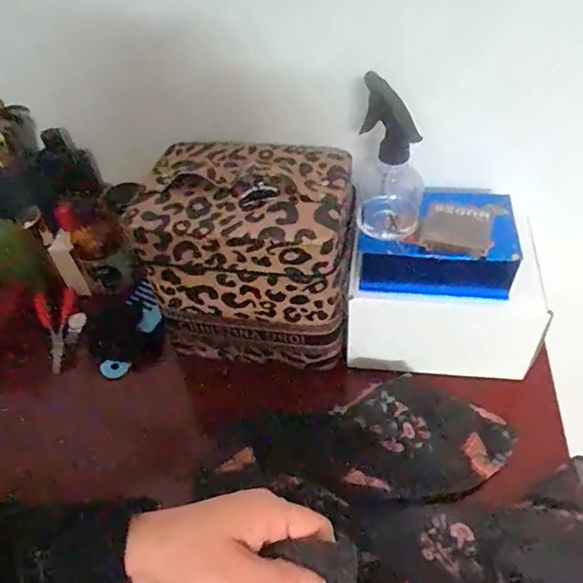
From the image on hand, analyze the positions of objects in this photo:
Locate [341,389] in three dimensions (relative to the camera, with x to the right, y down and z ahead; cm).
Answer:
(6.8, 13.3, 70.6)

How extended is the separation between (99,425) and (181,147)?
422mm

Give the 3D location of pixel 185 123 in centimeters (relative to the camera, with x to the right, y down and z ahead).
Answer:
(-16.4, -26.1, 81.3)

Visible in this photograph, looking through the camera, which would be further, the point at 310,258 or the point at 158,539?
the point at 310,258

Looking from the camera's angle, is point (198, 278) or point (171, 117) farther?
point (171, 117)

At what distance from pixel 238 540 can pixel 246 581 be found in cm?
2.2

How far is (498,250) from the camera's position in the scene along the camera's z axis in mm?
553

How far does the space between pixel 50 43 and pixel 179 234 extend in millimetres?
286

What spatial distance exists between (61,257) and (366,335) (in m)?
0.46

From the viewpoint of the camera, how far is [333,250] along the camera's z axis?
531 millimetres

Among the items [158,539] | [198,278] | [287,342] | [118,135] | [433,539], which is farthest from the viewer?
[118,135]

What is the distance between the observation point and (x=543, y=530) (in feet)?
1.74

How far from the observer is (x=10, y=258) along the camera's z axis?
0.76 metres

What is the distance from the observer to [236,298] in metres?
0.61

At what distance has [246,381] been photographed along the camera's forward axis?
723 millimetres

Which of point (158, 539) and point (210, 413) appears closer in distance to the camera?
point (158, 539)

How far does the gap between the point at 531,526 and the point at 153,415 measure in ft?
1.68

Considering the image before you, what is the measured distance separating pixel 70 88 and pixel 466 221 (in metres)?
0.56

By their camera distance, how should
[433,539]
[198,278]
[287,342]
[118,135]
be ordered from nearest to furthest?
[433,539] → [198,278] → [287,342] → [118,135]

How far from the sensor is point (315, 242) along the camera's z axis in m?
0.52

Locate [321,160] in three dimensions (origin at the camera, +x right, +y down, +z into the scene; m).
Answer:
(0.037, -0.156, 0.624)

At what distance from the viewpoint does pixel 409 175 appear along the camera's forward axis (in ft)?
1.85

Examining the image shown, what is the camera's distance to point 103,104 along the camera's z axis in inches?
30.21
